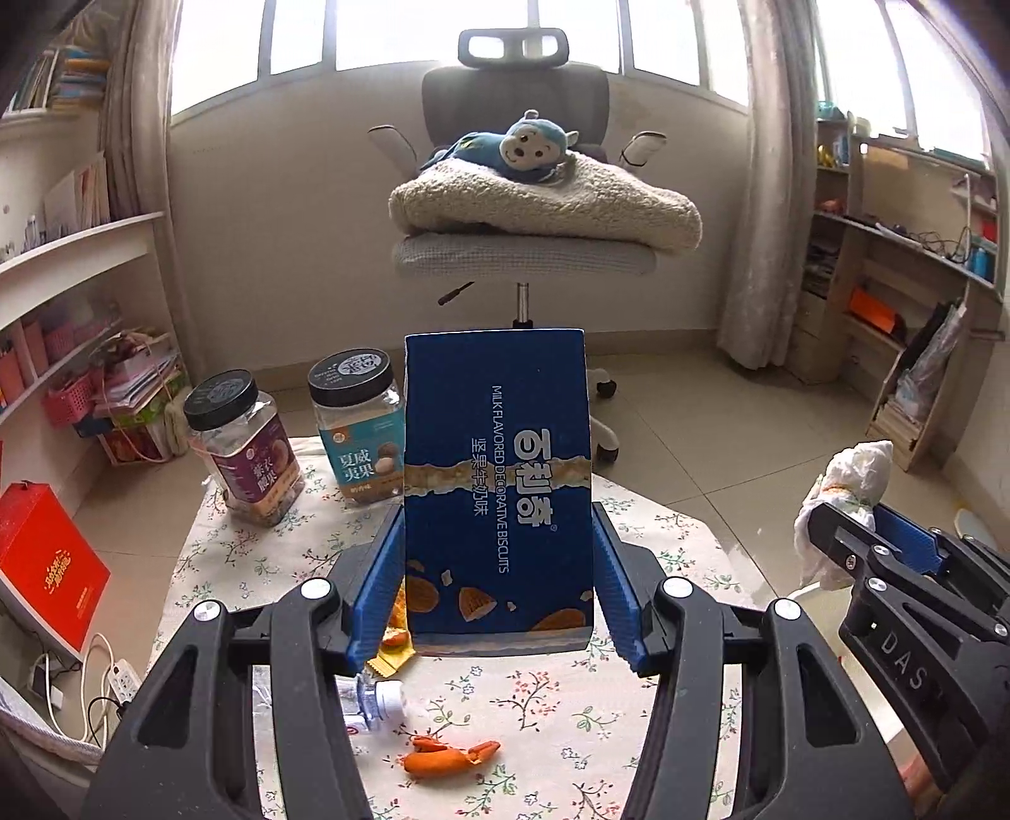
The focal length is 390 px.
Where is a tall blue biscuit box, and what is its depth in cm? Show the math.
Position in the image: (499, 479)
Edge pixels: (404, 494), (590, 491)
Span in pixels = sqrt((590 - 404)**2 + (494 - 491)**2) = 186 px
Real span ~ 5.2 cm
Distance = focal length * real span / span in pixels = 390 * 5.2 / 186 = 10.9 cm
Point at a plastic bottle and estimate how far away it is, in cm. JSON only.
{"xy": [373, 696], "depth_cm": 21.6}
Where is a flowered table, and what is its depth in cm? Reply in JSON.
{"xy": [567, 720], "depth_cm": 22.9}
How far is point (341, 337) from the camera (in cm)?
121.7
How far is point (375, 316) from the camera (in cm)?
120.7
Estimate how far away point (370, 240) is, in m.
1.07
